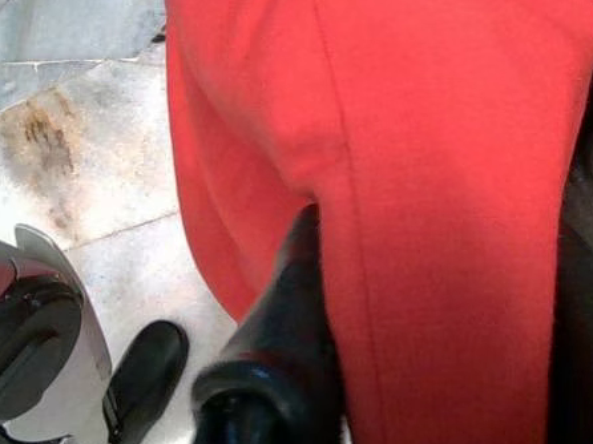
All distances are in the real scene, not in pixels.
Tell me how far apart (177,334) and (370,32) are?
23.71 inches

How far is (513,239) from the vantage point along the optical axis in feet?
0.197

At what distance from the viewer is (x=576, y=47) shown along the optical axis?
7.7 centimetres

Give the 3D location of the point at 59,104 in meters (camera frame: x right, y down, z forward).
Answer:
(-0.341, -0.170, 0.792)

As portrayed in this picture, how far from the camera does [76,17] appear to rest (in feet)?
2.765

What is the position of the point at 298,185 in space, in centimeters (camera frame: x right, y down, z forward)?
(0.0, -0.5, 7.3)

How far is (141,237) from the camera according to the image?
69.4 cm

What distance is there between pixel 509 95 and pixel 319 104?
24 mm

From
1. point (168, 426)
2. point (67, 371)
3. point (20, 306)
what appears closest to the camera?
point (20, 306)

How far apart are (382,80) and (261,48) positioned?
0.028 metres

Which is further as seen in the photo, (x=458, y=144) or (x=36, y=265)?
(x=36, y=265)

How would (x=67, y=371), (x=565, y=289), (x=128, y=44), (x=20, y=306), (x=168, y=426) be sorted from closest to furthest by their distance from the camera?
(x=565, y=289) < (x=20, y=306) < (x=67, y=371) < (x=168, y=426) < (x=128, y=44)

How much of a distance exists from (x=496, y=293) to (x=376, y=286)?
0.013 metres

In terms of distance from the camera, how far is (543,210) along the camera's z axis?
62 mm

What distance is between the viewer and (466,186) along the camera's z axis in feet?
0.201

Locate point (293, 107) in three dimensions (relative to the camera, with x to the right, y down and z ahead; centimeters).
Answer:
(0.0, -1.6, 7.3)

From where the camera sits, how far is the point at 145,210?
70.4cm

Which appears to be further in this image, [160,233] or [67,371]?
[160,233]

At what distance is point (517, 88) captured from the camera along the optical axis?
6.6 cm

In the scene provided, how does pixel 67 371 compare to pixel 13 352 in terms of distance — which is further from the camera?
pixel 67 371

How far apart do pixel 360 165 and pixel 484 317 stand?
2.2 cm

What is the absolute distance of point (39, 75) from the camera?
81.9 centimetres

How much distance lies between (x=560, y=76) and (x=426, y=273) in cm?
3.5
